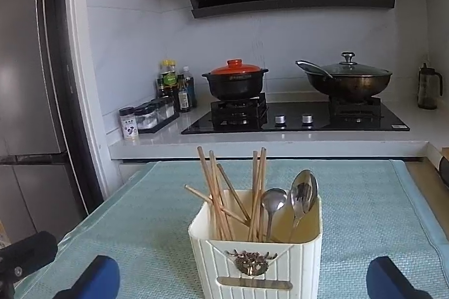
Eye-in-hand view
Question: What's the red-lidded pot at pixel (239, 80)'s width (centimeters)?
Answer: About 20.0 cm

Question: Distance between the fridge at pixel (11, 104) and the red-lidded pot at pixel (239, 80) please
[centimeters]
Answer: About 94.3 cm

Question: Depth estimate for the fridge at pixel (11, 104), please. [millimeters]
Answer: About 949 mm

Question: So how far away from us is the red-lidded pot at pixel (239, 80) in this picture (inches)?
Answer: About 40.6 in

